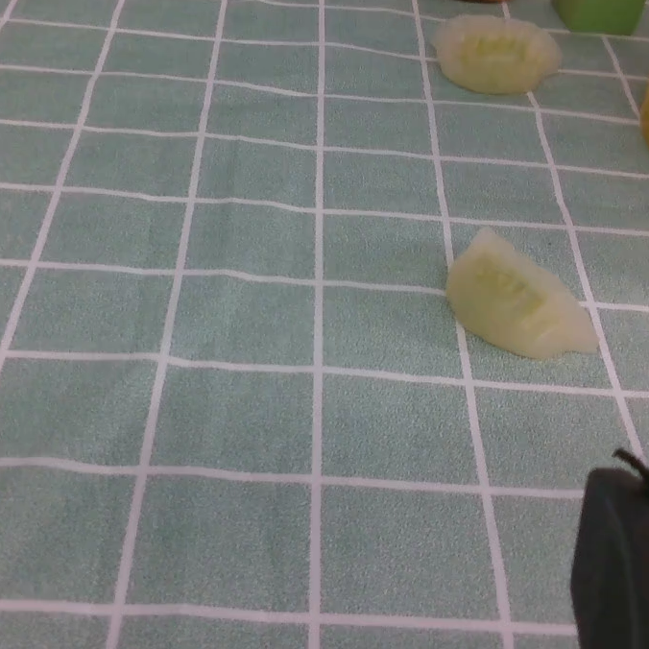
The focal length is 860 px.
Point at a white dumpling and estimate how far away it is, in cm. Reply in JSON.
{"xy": [516, 306], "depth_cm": 29.1}
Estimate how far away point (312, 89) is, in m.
0.385
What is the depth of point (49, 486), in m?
0.232
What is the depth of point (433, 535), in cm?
23.4
